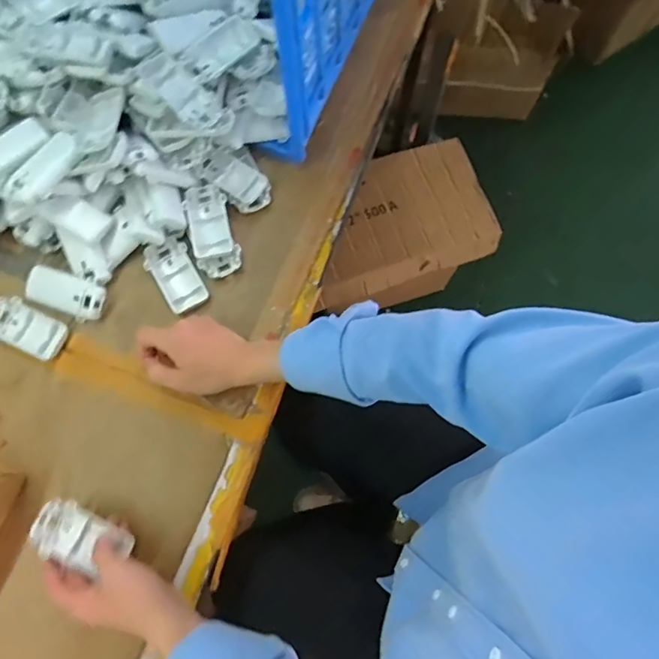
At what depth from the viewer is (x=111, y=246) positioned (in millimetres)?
585

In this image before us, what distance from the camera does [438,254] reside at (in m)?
1.088

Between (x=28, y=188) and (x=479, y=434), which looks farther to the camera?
(x=28, y=188)

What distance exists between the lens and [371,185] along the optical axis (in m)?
1.120

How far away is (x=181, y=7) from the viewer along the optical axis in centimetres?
57.7

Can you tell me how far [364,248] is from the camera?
1093 mm

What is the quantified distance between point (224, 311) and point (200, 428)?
0.137m

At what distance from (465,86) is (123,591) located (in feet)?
4.839

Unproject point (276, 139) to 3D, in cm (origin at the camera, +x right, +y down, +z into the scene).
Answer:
(-6.4, -23.1, 61.5)

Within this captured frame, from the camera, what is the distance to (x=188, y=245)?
1.975 ft

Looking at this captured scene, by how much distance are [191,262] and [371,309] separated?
0.234 m

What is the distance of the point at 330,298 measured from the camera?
108.1 centimetres

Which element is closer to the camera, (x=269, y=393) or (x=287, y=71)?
(x=287, y=71)

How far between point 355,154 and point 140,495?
47.4 centimetres

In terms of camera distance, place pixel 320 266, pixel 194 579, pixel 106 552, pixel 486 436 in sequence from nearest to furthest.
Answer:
pixel 486 436 → pixel 106 552 → pixel 194 579 → pixel 320 266

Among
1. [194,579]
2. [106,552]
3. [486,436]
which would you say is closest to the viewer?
[486,436]

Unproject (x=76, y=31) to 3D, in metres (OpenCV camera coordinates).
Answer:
(-0.273, -0.322, 0.545)

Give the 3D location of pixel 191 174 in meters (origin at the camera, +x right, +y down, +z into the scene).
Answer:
(-0.168, -0.188, 0.612)

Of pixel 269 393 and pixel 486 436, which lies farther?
pixel 269 393

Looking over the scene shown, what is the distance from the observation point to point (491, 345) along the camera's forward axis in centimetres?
38.2

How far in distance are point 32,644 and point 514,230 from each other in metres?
1.583

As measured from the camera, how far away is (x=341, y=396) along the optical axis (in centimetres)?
49.7

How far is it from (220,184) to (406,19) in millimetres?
342
